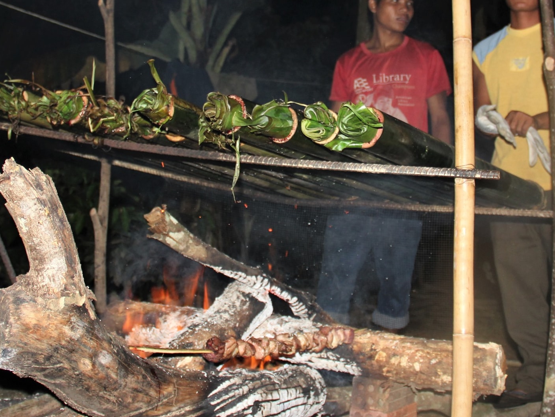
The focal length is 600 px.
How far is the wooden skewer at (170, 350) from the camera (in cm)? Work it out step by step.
Edge pixels: (129, 348), (211, 352)
Real span ≈ 32.7 cm
Span in the image = sqrt((211 - 129)^2 + (352 - 348)^2) = 82 px
Distance from the camera = focal length * real span / span in the image = 600 * 32.7 / 82 = 239.3 cm
